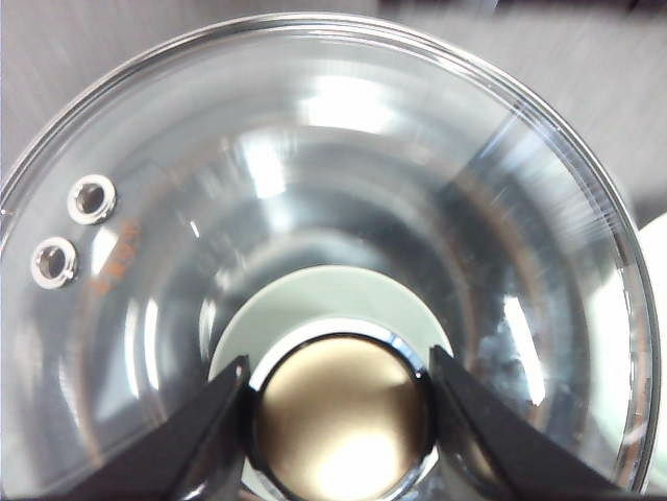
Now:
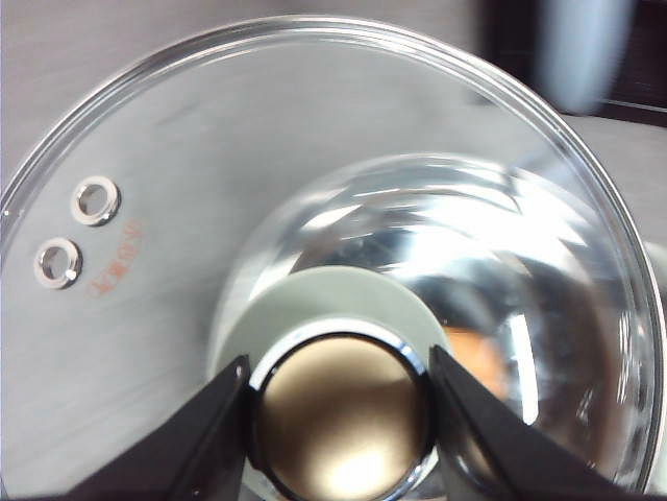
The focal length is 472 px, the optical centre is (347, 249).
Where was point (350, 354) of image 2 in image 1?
moved
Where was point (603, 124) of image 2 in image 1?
[534, 30]
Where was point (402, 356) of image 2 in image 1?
moved
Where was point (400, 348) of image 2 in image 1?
moved
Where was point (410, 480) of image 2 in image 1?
moved
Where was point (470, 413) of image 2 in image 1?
on the gripper
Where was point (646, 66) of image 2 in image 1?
out of view
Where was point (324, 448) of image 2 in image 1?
moved
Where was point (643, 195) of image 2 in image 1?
[586, 110]
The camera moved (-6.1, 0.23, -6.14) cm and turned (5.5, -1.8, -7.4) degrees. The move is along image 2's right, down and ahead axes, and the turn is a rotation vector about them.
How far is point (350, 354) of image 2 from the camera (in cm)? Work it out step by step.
Match in image 1: it moved, so can't triangulate
Depth: about 10.8 cm
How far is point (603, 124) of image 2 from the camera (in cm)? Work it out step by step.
Match in image 1: (534, 30)
Lens distortion: small
Without the rotation = (534, 30) rotated by (-5.5, 1.8, 7.4) degrees = (568, 106)
Shift in x = 568 - 603 = -35 px
Pixels from centre = 568 - 347 = 221 px
Depth = (focal length * move right - pixels from centre * move ahead) / shift = (472 * (-6.1) - 221 * (-6.14)) / (-35) = (-2879.2 - (-1356.94)) / (-35) = -1522.26 / (-35) = 43.5 cm
